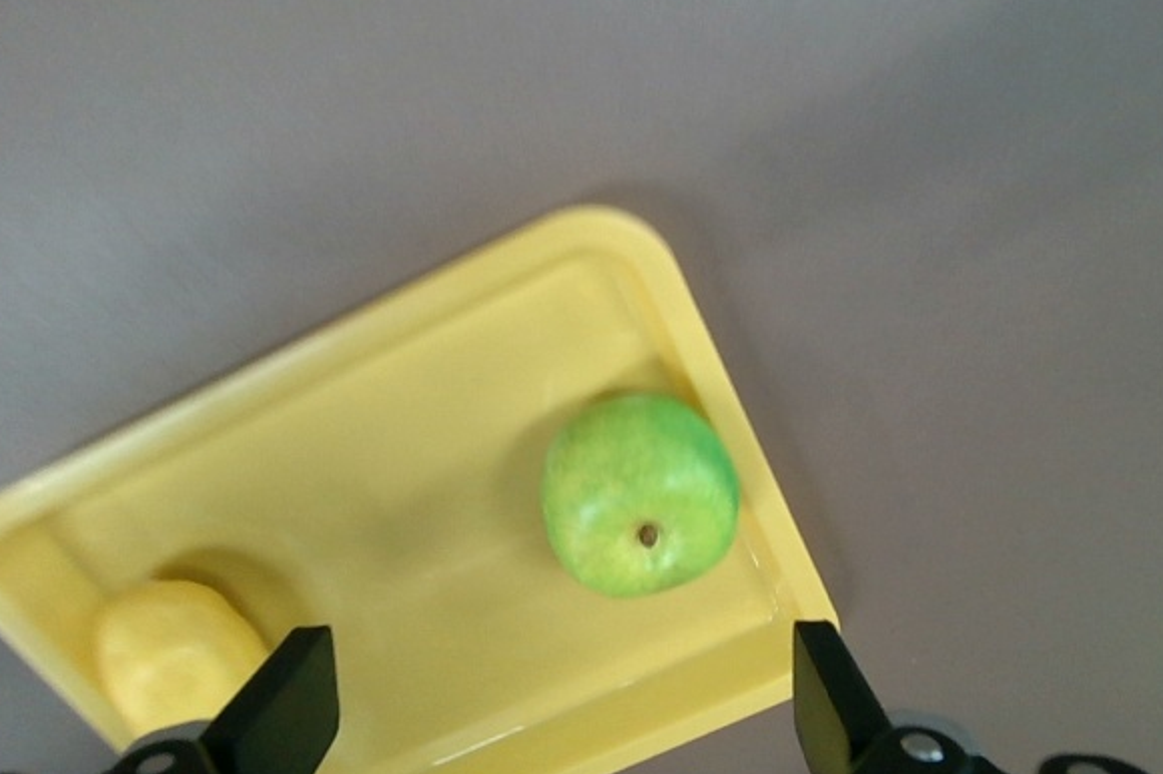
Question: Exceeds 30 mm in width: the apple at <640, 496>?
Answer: Yes

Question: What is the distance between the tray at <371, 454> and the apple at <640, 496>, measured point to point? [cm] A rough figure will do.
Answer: About 13 cm apart.

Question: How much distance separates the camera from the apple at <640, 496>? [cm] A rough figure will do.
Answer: That's 31 cm.

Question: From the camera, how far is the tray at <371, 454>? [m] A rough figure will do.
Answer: Estimated at 0.35 m.

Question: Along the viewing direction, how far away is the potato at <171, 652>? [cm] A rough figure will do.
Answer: Looks like 32 cm.

